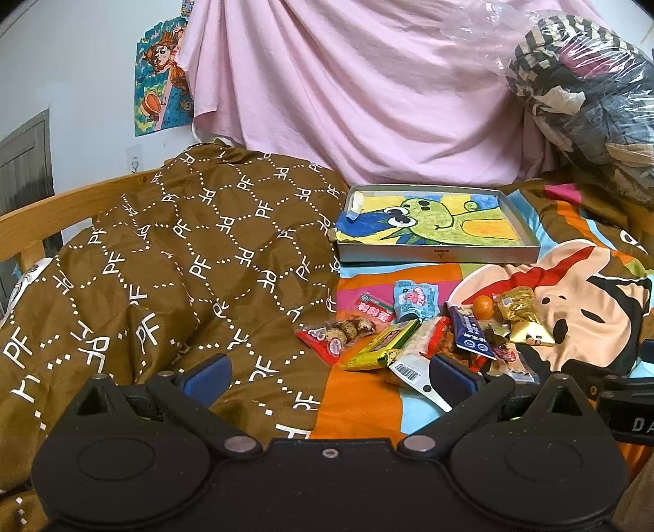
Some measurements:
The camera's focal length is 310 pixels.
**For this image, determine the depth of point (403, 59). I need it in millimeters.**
602

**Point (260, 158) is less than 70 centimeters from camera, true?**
yes

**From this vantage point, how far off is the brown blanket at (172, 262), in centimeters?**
32.0

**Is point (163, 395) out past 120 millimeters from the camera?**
no

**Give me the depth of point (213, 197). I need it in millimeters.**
489

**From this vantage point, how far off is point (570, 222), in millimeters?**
480

